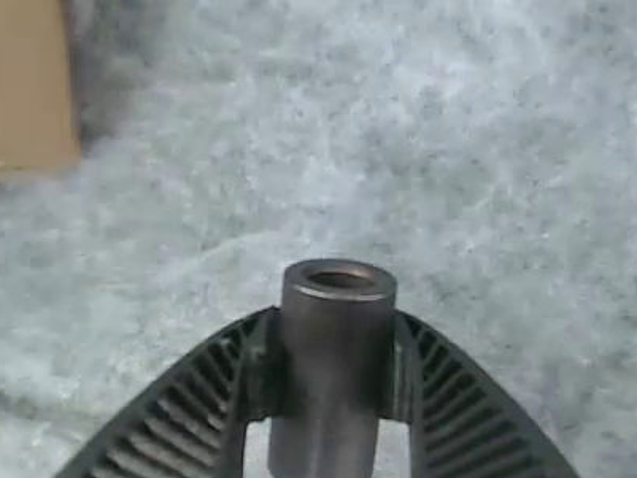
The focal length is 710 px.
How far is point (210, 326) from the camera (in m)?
0.154
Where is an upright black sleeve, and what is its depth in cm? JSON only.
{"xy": [331, 375], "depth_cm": 11.6}
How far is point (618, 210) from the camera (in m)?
0.150
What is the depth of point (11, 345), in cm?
15.5
